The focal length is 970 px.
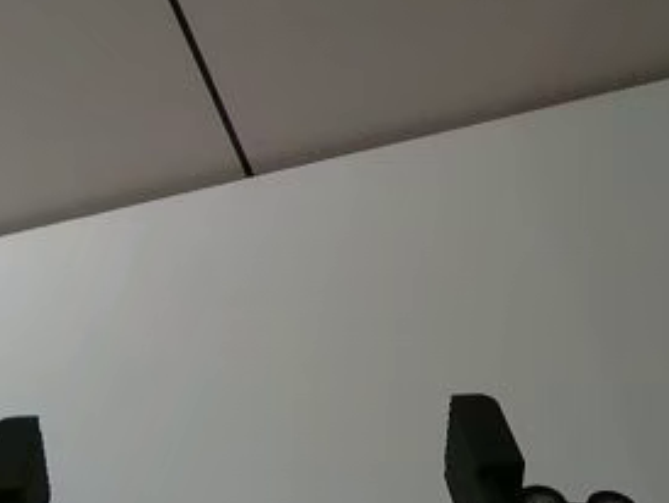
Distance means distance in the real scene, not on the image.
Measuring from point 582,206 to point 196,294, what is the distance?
204mm

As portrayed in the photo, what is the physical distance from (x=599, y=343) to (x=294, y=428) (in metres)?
0.142

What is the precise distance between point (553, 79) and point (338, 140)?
12.3cm

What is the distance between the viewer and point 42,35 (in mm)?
495

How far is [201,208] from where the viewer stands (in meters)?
0.565

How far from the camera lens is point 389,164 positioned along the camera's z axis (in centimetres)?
54.8

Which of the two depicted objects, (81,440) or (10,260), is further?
(10,260)

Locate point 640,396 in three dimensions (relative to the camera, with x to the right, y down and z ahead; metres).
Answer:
(0.126, 0.060, 0.423)

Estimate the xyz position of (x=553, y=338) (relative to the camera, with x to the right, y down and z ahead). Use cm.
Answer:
(9.7, 3.8, 45.1)

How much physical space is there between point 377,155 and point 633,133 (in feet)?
0.446

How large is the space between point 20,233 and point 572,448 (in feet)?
1.175

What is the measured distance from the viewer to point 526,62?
52.8 cm

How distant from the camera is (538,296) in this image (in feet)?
1.535

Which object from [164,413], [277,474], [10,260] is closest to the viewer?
[277,474]

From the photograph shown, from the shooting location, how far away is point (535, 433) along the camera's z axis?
0.423 m

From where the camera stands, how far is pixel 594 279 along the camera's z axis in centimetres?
46.6

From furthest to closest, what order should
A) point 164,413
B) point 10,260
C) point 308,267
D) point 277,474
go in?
point 10,260 > point 308,267 > point 164,413 > point 277,474

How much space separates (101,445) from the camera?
47.3cm

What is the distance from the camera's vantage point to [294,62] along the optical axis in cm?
51.9

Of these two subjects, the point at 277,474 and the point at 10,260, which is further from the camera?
the point at 10,260

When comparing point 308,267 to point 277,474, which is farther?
point 308,267

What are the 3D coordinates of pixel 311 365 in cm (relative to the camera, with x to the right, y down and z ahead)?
(-1.2, 5.5, 47.3)

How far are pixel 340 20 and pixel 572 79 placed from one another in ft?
0.441
